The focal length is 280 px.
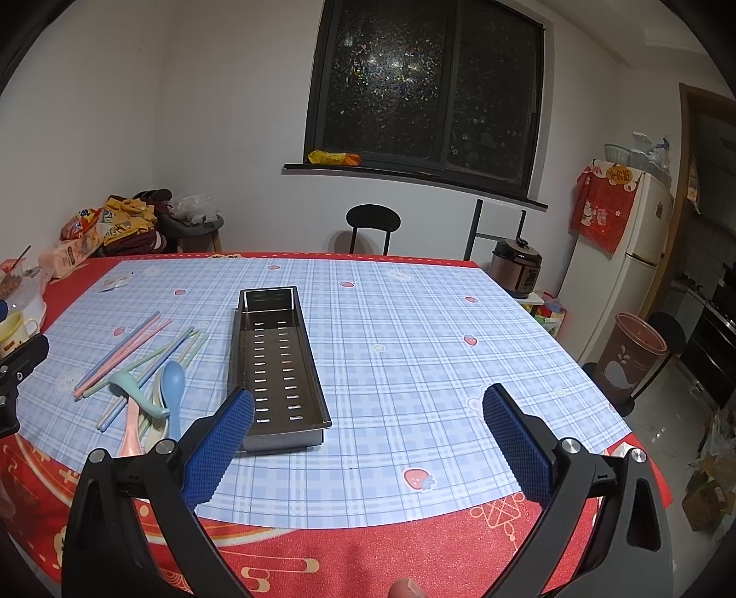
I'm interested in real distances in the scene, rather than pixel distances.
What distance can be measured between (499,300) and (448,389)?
33.8 centimetres

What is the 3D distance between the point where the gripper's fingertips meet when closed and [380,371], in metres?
0.245

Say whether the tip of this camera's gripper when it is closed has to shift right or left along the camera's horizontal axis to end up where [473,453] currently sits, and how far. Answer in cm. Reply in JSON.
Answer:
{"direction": "right", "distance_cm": 11.5}

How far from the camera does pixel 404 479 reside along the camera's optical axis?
23.5 centimetres

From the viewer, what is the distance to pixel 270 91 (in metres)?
1.003

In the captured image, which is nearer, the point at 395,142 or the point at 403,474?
the point at 403,474

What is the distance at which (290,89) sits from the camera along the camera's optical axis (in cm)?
101.8

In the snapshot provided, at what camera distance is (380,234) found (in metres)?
1.402

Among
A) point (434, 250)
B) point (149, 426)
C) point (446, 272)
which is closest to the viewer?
point (149, 426)

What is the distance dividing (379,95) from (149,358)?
1503 mm

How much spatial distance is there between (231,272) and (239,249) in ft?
2.917

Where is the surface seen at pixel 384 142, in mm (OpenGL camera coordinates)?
(98, 862, -1315)

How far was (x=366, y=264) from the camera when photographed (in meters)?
0.685

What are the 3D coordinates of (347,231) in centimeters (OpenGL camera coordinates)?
(-9.6, 38.2, -142.1)

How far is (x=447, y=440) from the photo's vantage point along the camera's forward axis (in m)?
0.278

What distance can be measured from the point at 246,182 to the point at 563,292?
6.781 feet

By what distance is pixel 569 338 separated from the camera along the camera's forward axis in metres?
1.545

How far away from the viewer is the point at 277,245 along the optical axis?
139.6 centimetres

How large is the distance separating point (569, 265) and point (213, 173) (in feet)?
7.275

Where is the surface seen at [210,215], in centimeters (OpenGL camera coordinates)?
(-67.1, 39.0, -104.5)

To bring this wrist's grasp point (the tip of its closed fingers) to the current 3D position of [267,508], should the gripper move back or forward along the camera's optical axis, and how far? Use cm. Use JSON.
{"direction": "forward", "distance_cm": 6.1}

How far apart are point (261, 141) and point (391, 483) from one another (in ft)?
4.627

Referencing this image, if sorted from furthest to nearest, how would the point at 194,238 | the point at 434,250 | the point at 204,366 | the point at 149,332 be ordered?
the point at 434,250, the point at 194,238, the point at 149,332, the point at 204,366

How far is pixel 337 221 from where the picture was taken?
1387 mm

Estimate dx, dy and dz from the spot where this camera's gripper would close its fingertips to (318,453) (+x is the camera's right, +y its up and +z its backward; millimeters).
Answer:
(-49, -111, -123)

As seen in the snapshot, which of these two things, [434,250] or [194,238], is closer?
[194,238]

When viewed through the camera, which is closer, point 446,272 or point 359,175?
point 446,272
